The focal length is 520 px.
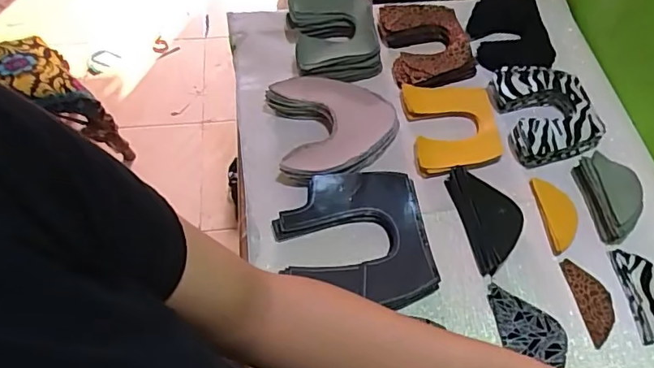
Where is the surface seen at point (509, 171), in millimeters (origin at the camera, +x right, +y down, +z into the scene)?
(268, -18, 749)

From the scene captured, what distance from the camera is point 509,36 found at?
877 millimetres

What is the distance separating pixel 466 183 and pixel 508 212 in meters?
0.068

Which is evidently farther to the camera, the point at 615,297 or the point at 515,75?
the point at 515,75

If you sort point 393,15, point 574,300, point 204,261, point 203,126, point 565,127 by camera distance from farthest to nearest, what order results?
point 203,126 > point 393,15 > point 565,127 > point 574,300 > point 204,261

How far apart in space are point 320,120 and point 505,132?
295 mm

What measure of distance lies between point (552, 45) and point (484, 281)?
44.7 centimetres

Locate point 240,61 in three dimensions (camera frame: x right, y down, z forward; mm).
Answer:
(-142, -202, 860)

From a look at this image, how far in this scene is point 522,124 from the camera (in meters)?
0.710

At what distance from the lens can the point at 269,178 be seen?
73.6 centimetres

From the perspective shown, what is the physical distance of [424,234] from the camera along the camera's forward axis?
65.4 centimetres

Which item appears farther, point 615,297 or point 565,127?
point 565,127

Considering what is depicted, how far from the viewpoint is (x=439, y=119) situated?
0.791 metres

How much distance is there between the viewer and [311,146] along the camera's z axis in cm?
69.9

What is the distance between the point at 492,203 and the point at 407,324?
0.363 meters

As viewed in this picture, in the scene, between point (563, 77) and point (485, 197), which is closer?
point (485, 197)

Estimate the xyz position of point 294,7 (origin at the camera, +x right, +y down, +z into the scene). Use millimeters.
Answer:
(-52, -285, 839)

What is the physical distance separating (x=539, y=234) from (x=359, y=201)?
24.1 centimetres

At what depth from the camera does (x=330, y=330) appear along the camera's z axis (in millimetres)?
355

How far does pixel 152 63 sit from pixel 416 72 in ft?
4.505

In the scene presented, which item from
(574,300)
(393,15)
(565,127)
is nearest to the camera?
(574,300)

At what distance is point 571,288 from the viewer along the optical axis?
63.7 cm

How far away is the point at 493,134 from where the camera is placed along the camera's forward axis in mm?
740
